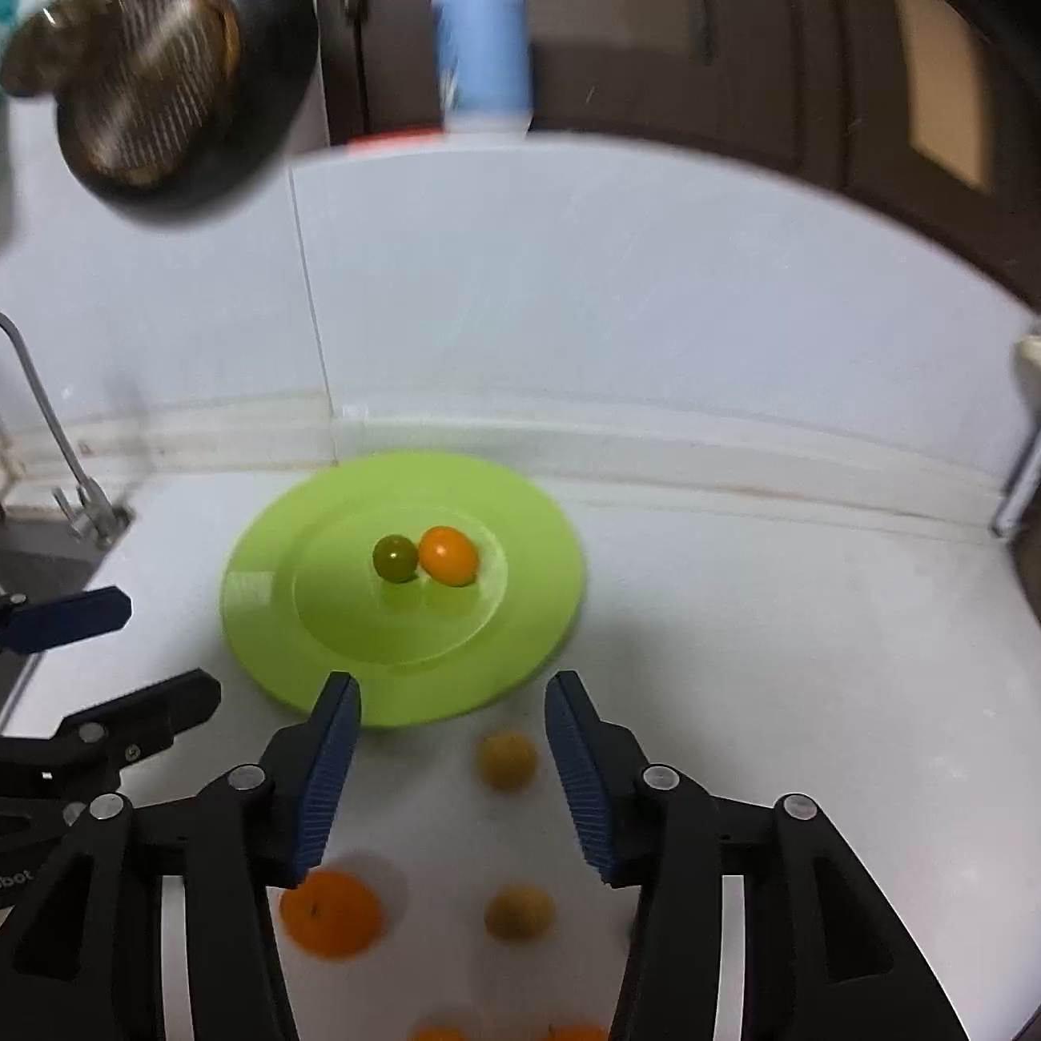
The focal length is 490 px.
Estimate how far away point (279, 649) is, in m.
0.239
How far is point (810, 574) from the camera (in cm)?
26.8
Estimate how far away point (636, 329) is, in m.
0.305
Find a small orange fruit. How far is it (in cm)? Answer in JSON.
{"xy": [448, 555], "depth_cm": 24.8}
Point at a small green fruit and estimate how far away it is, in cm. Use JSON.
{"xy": [395, 559], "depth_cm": 27.1}
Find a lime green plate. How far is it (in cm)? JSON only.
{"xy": [262, 609], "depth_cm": 25.7}
